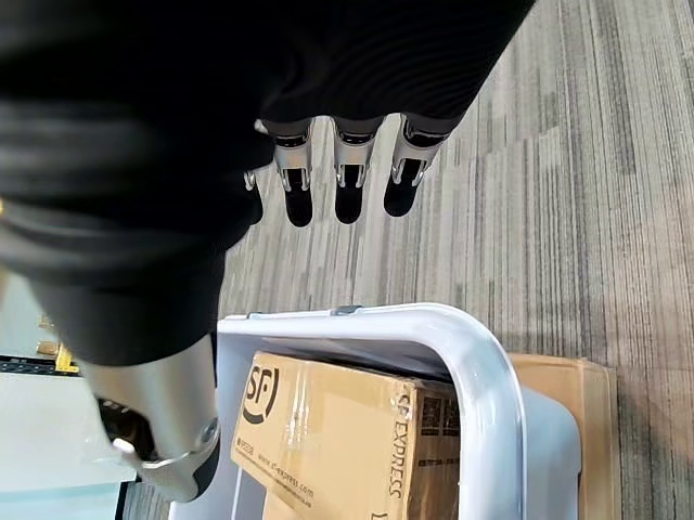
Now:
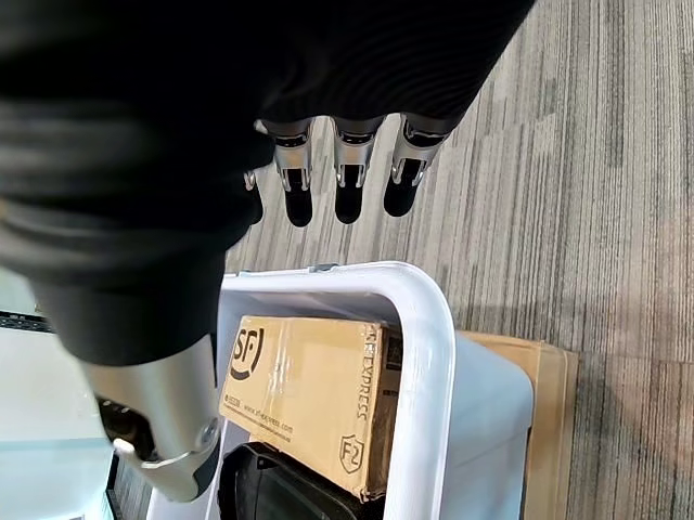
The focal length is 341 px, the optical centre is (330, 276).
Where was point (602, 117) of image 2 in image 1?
[608, 126]
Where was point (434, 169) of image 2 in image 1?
[438, 187]
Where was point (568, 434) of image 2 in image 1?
[616, 459]
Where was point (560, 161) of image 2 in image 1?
[569, 173]
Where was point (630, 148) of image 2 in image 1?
[642, 155]
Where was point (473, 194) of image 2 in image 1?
[481, 210]
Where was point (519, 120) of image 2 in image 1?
[522, 136]
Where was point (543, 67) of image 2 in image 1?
[541, 83]
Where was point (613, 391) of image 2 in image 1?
[659, 408]
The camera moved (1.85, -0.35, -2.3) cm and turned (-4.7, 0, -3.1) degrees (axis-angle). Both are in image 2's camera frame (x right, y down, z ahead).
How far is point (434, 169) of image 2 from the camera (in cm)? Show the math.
Match in image 1: (438, 187)
Lens distortion: small
With the camera's turn undone = (438, 187) rotated by (4.7, 0, 3.1) degrees = (446, 163)
Parallax in x = 446 − 434 = 12 px
Pixels from centre = 446 − 330 = 116 px
Depth = (focal length × move right − pixels from centre × move ahead) / parallax = (341 × 1.85 − 116 × (-2.3)) / 12 = (630.85 − (-266.8)) / 12 = 897.65 / 12 = 74.8 cm
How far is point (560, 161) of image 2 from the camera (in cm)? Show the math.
Match in image 1: (569, 173)
Lens distortion: small
With the camera's turn undone = (569, 173) rotated by (4.7, 0, 3.1) degrees = (582, 155)
Parallax in x = 582 − 560 = 22 px
Pixels from centre = 582 − 330 = 252 px
Depth = (focal length × move right − pixels from centre × move ahead) / parallax = (341 × 1.85 − 252 × (-2.3)) / 22 = (630.85 − (-579.6)) / 22 = 1210.45 / 22 = 55.0 cm
